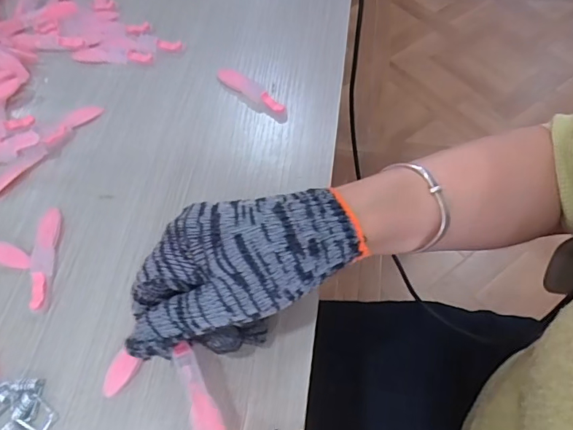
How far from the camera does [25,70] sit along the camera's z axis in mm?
399

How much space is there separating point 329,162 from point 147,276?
168 millimetres

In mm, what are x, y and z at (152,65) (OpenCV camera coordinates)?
(-118, -133, 407)

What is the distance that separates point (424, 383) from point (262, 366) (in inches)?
8.46

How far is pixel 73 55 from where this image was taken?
413 millimetres

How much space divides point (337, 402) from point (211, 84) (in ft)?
1.017

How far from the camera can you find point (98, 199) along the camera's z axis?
33.6 centimetres

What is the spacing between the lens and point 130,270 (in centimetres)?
30.4

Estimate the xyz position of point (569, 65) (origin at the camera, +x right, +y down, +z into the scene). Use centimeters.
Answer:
(88.5, -46.6, 143.9)

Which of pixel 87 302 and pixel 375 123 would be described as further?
pixel 375 123

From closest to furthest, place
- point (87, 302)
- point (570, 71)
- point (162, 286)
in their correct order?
point (162, 286), point (87, 302), point (570, 71)

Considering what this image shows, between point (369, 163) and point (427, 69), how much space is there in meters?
0.378

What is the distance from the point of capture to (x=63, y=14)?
43.2cm

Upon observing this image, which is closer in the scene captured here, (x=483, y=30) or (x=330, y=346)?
(x=330, y=346)

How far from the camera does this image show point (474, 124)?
1327mm

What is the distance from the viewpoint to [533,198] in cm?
30.8

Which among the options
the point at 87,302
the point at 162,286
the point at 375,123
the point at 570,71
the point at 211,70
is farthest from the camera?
the point at 570,71

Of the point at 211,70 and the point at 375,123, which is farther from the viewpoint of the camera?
the point at 375,123

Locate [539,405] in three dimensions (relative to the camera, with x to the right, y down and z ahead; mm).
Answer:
(130, 98, 237)

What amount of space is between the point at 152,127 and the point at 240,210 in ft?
0.568

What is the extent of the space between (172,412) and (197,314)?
2.75 inches

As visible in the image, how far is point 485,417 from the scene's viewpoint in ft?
1.035

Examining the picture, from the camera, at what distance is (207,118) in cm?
37.9
